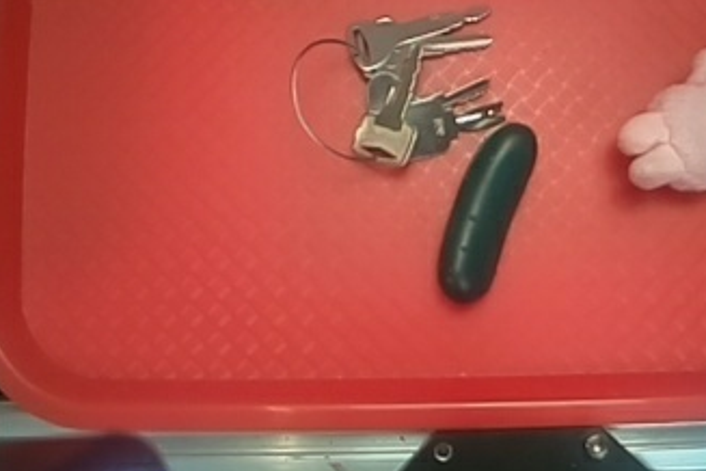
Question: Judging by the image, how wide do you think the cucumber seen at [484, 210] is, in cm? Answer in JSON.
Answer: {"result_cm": 2}

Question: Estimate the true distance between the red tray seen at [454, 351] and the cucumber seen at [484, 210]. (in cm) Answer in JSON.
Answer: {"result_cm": 6}

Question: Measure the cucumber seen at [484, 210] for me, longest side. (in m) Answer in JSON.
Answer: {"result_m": 0.07}

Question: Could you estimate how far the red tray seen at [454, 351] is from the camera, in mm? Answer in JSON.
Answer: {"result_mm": 288}

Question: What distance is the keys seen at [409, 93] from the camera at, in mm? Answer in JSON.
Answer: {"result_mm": 285}

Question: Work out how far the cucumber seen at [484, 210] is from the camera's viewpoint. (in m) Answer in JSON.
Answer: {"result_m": 0.27}

